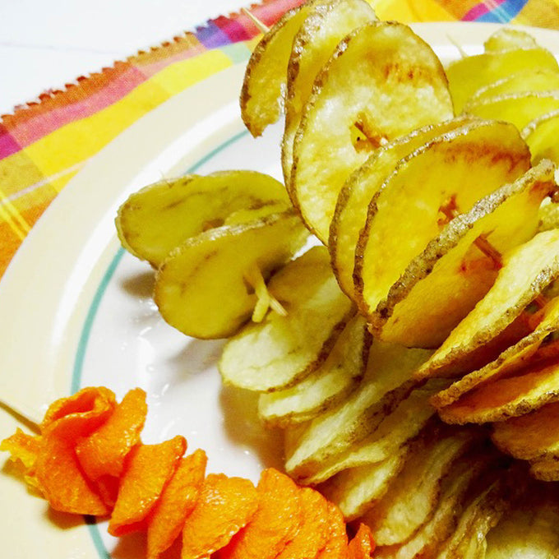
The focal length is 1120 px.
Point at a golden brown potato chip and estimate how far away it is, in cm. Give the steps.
Position in the image: (362, 111)
Edge pixels: (296, 203), (416, 37)
Size in pixels = sqrt((416 - 296)**2 + (203 - 37)**2) = 205 px
Physical size ~ 5.3 cm
Depth = focal length * physical size / size in pixels = 1120 * 5.3 / 205 = 29.0 cm
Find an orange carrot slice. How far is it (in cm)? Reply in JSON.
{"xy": [288, 556], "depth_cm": 28.5}
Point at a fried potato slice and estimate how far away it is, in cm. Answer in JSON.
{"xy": [531, 340], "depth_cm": 24.9}
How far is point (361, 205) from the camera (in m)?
0.27
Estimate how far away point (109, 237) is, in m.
0.36
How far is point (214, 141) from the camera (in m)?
0.39
